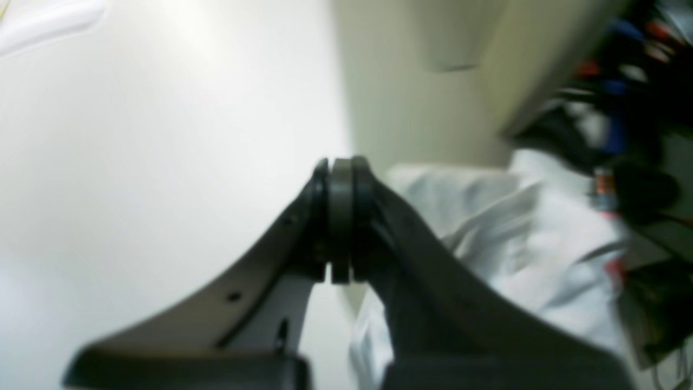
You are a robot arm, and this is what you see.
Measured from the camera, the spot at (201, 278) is 28 cm away.
